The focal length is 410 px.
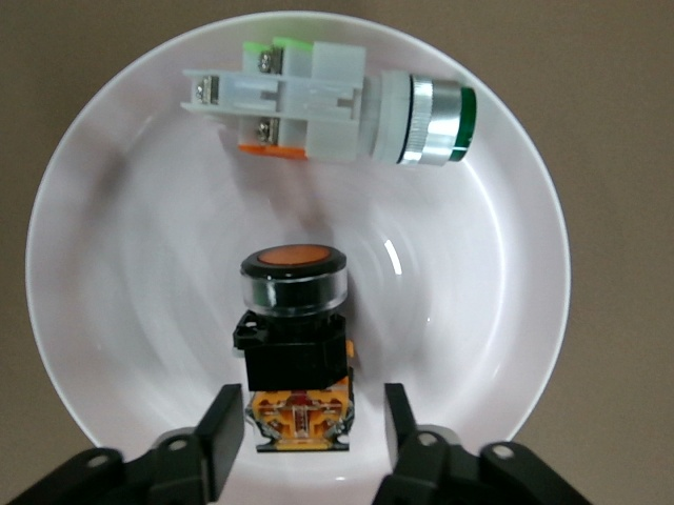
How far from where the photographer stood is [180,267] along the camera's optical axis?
15.1 cm

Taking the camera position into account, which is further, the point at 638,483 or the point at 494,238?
the point at 638,483

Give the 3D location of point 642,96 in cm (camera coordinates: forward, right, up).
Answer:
(14.5, 10.9, 5.7)

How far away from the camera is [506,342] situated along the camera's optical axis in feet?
0.503

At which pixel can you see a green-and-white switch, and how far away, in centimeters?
(331,102), 10.9 centimeters

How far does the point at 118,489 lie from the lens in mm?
102

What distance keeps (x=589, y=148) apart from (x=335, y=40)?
0.100 m

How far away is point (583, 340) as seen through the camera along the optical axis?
0.534 ft

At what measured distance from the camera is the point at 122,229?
0.481 feet

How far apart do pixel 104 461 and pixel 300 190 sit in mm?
100

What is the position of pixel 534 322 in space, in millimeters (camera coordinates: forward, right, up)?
(147, 71, -25)

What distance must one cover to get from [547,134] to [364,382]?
11.6 centimetres

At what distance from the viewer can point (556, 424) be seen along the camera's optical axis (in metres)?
0.170

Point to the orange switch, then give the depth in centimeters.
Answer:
(294, 342), 12.9 centimeters

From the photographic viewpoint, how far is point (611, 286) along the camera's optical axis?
6.24 inches

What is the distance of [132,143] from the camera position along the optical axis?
0.138 m

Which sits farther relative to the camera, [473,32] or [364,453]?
[364,453]

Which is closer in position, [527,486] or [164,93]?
[527,486]

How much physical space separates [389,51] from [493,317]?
101 millimetres
